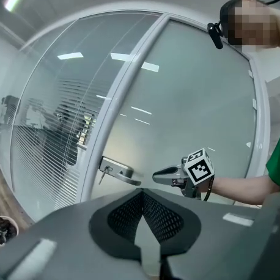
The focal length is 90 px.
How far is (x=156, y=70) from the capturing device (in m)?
0.43

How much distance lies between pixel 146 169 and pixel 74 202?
0.48 m

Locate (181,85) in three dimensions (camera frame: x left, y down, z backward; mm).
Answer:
(-213, -289, -422)

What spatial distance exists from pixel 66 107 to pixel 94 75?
233 millimetres

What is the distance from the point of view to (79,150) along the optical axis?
415 millimetres

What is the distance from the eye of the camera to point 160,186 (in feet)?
1.36

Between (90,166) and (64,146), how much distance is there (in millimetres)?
195

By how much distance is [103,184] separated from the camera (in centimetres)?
42.8

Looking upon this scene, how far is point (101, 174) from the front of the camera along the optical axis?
16.93 inches

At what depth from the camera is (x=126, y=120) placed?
434mm

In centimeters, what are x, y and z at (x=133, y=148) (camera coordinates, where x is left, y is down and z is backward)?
(3.0, 4.1, -42.8)

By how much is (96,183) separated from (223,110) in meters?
0.80

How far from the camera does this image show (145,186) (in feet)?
1.37

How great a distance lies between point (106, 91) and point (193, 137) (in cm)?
48.2

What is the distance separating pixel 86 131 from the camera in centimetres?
41.5

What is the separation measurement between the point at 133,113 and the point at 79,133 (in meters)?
0.28

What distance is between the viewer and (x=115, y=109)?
16.71 inches

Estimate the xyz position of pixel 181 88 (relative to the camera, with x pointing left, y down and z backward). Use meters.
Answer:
(-0.211, -0.270, -0.422)
